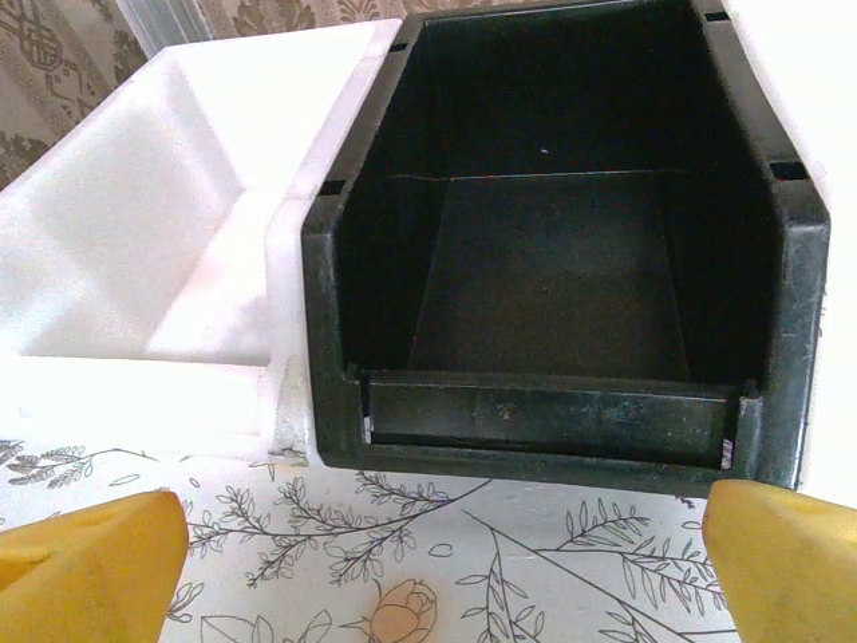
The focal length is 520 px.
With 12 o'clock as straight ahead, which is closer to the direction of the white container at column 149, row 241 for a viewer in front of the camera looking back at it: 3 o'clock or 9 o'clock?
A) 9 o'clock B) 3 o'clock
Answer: B
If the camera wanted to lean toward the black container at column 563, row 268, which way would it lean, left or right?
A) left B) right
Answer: B
